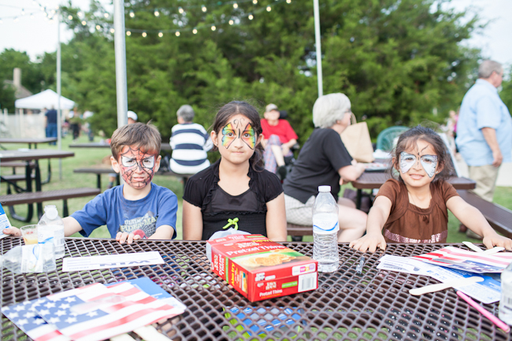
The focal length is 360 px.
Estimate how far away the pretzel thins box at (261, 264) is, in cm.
108.6
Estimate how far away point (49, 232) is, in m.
1.418
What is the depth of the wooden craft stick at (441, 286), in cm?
114.1
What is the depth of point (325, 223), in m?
1.369
